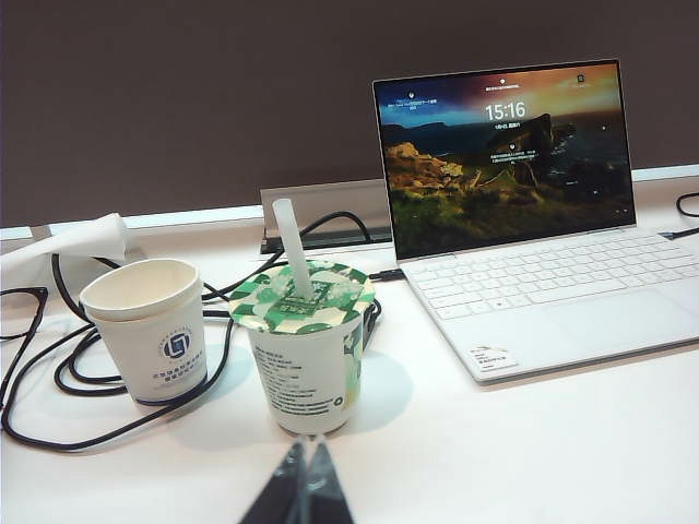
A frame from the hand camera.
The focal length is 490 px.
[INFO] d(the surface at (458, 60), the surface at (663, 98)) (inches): 12.0
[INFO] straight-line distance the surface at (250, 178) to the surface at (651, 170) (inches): 24.0
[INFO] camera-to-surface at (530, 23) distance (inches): 25.3
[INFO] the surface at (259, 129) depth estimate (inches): 26.3
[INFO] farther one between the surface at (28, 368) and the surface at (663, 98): surface at (663, 98)
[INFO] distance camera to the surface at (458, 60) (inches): 25.8
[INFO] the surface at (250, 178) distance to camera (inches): 27.5
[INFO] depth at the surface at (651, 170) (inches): 30.3
